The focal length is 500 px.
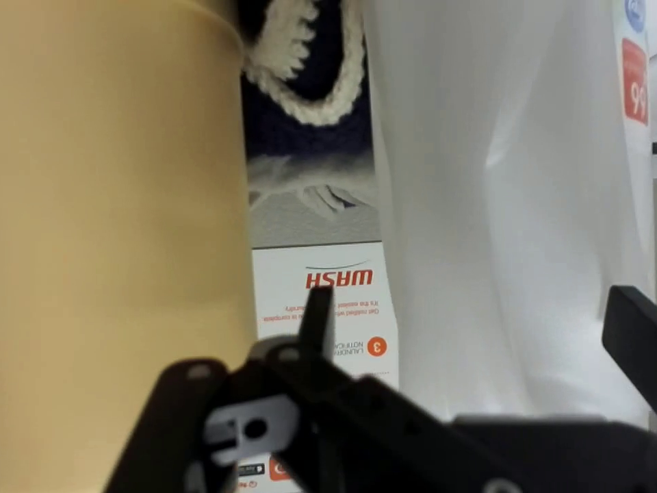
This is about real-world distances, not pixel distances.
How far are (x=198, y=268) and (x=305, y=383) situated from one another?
0.230ft

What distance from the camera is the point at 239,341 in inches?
6.81

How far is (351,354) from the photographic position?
2.711ft

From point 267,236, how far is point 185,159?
68.5 centimetres

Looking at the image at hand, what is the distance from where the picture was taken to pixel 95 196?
14.7 centimetres

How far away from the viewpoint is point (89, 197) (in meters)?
0.147

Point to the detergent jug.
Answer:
(521, 206)

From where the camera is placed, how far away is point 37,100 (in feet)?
0.473

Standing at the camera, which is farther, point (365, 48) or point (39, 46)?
point (365, 48)

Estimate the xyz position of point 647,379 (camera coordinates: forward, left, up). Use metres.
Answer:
(0.127, -0.085, -0.035)

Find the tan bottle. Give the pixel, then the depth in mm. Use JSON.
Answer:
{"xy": [102, 239], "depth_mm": 148}

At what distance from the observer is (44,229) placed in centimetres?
14.5

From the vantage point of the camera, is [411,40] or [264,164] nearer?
[411,40]

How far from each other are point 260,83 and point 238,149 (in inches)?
1.69

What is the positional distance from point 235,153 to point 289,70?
4.3 centimetres

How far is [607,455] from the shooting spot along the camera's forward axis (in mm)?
81

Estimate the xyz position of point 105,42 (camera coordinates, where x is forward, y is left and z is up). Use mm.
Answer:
(146, 62, 57)

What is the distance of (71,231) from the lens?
0.479 feet

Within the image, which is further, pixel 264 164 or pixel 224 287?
pixel 264 164
